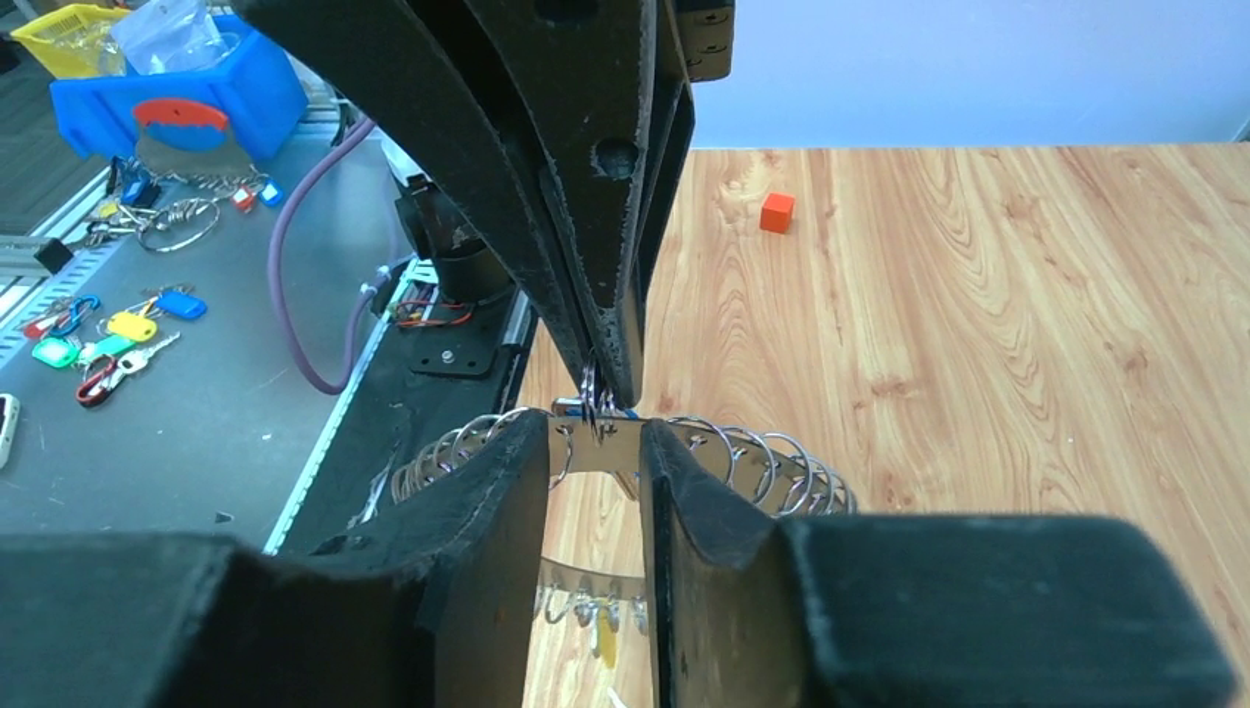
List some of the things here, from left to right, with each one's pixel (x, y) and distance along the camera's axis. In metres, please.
key with plastic tag: [56, 353], 0.560 m
red-handled scissors: [103, 375], 0.537 m
key with plastic tag: [115, 345], 0.560 m
key with plastic tag: [136, 328], 0.571 m
clear plastic bag: [161, 36], 0.705 m
key with plastic tag: [183, 306], 0.586 m
orange cube: [777, 210], 0.586 m

